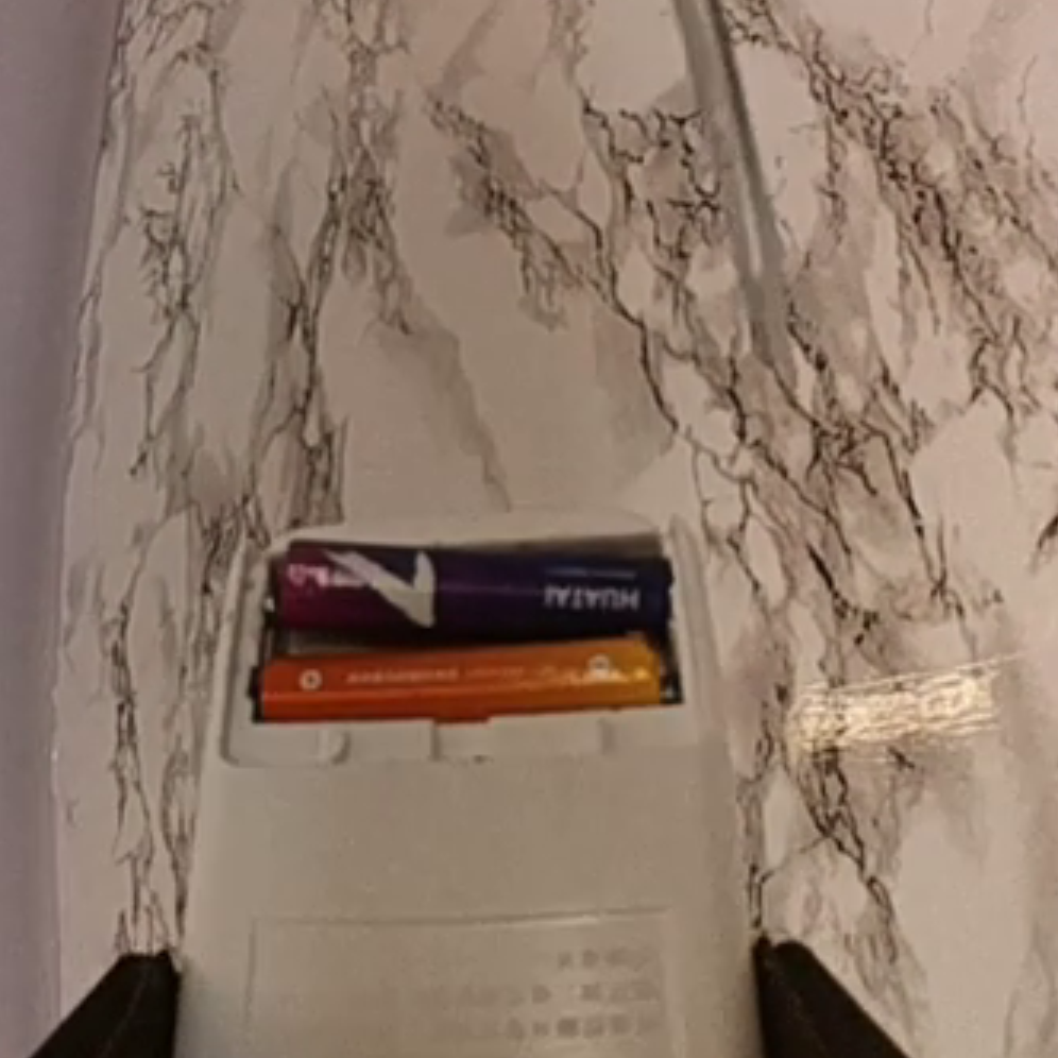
In a horizontally flipped copy of this photo, which side would the orange battery at (546, 677) be on compared with the purple battery at (355, 591), left or right?
left
Counting objects from the left edge of the photo, would the purple battery at (355, 591) be counted before the orange battery at (546, 677)?
yes
